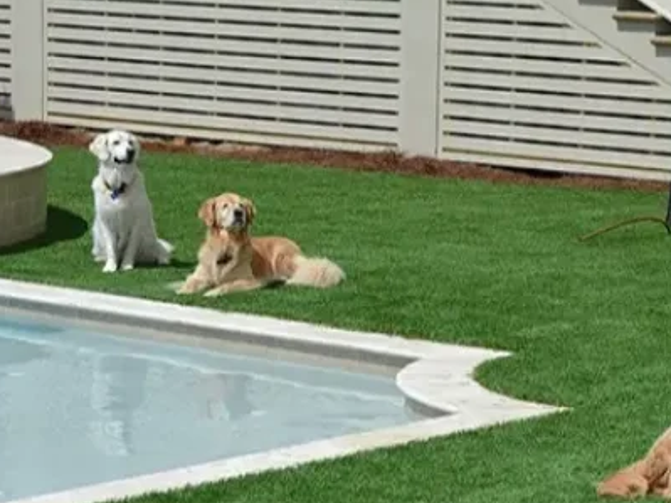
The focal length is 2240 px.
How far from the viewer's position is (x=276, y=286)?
13.3 meters

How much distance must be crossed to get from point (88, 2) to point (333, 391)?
11772 mm

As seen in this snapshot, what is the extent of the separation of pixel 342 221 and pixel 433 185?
7.39ft

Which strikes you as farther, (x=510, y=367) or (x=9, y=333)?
(x=9, y=333)

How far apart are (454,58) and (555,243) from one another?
4968 mm

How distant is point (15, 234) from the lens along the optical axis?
50.7 ft

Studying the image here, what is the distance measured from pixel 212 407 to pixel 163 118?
439 inches

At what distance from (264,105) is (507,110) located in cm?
287

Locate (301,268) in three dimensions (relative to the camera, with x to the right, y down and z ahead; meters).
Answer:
(-0.20, 0.10, 13.31)

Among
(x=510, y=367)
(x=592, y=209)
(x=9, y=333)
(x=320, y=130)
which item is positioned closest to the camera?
(x=510, y=367)

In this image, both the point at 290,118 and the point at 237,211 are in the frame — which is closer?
the point at 237,211

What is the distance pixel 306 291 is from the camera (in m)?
13.1

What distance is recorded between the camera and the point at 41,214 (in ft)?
52.1

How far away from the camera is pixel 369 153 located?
2046 cm

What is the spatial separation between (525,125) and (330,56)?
89.8 inches

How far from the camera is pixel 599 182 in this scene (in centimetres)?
1882

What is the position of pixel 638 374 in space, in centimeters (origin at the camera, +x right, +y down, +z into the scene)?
(145, 59, 1077)

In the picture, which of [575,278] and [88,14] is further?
[88,14]

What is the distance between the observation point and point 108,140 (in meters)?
13.6

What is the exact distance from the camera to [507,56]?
19.4m

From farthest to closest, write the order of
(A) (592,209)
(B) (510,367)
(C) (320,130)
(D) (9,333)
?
(C) (320,130)
(A) (592,209)
(D) (9,333)
(B) (510,367)

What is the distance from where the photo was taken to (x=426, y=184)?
18.6 m

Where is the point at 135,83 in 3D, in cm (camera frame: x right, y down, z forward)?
(-199, -167, 2229)
